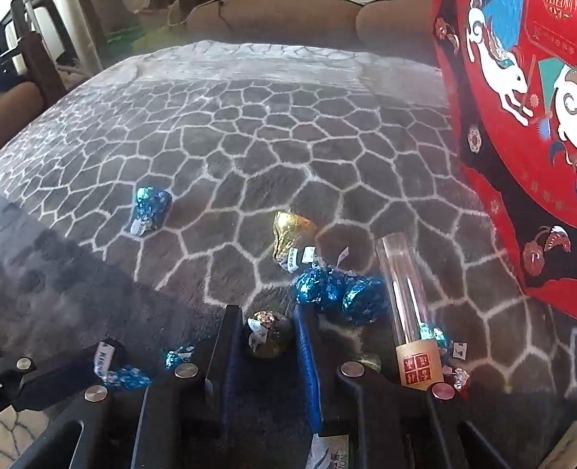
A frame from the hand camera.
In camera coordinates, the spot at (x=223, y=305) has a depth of 132 mm.
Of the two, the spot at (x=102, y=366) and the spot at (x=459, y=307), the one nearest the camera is the spot at (x=102, y=366).
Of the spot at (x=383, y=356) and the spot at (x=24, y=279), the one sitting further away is the spot at (x=24, y=279).
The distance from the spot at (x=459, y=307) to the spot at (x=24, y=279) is 263 mm.
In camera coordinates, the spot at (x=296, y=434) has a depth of 94 mm.
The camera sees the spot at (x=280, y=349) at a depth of 109 mm.
